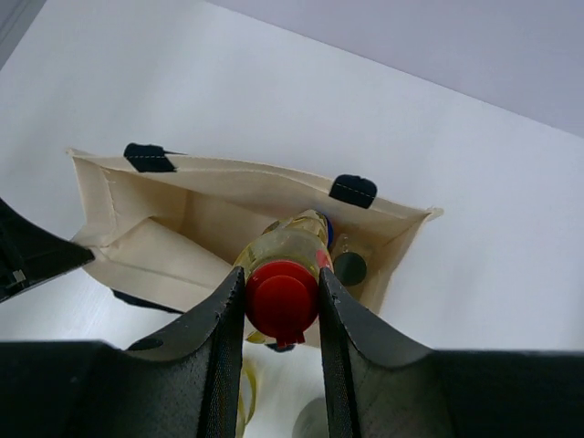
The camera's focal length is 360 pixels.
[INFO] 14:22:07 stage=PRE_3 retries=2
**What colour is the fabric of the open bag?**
The bag's fabric is beige.

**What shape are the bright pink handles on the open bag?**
The handles are black, not pink.

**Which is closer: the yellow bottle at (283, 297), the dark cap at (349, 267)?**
the yellow bottle

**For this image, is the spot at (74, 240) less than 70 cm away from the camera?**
yes

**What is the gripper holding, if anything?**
The gripper is holding a bottle with a round red top.

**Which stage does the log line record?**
PRE_3

